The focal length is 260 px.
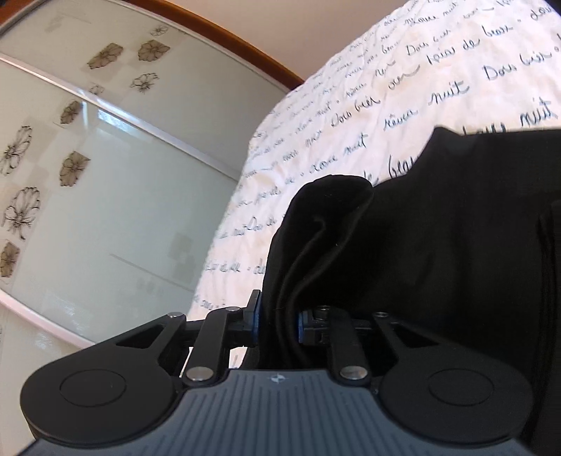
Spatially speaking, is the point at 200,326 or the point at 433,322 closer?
the point at 200,326

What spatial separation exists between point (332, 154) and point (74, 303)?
2.453ft

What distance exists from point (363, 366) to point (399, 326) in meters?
0.03

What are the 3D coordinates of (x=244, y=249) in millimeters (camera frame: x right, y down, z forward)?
(-51, 18, 371)

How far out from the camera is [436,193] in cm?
13.5

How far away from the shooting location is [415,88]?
0.653 feet

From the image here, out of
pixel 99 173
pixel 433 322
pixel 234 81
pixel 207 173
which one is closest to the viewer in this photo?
pixel 433 322

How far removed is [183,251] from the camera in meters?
0.78

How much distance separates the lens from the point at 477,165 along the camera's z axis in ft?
0.38

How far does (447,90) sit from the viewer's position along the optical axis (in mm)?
163

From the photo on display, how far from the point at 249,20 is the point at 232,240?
4.010ft

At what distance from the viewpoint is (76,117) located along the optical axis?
61.7 cm

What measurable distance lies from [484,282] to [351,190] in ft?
0.27

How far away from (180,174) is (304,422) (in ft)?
2.90

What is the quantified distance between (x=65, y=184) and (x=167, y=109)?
0.47 metres

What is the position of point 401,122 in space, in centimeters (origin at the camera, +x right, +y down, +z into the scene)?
(11.0, -10.4, 20.4)

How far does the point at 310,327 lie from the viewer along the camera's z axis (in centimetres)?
9.1

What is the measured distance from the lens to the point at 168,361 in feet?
0.21

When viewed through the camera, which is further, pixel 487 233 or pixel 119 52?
pixel 119 52

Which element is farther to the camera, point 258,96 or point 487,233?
point 258,96

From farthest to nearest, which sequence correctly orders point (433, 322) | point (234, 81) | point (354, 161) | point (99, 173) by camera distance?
point (234, 81) → point (99, 173) → point (354, 161) → point (433, 322)

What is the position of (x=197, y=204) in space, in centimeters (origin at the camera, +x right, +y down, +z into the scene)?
(-27.6, -10.8, 83.6)

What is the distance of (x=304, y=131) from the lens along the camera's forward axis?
37.7 centimetres
